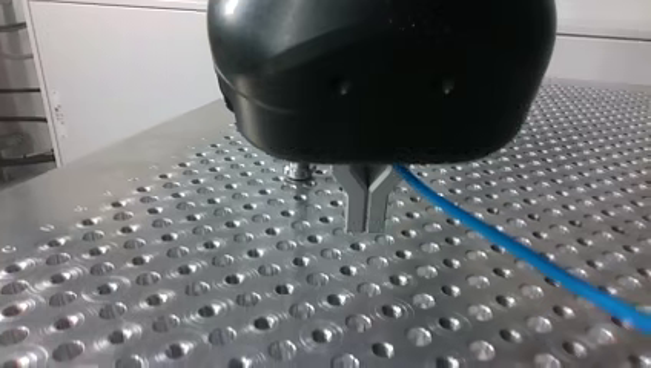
Using depth, how far is the perforated metal worktop at (191, 305) from the point at (102, 233)?
About 0.070 m
please estimate depth for the point at (310, 299)
About 0.169 m
am i right that the perforated metal worktop at (191, 305) is further from camera than the point at (353, 131)
Write 1 for yes and 0 for no.
1
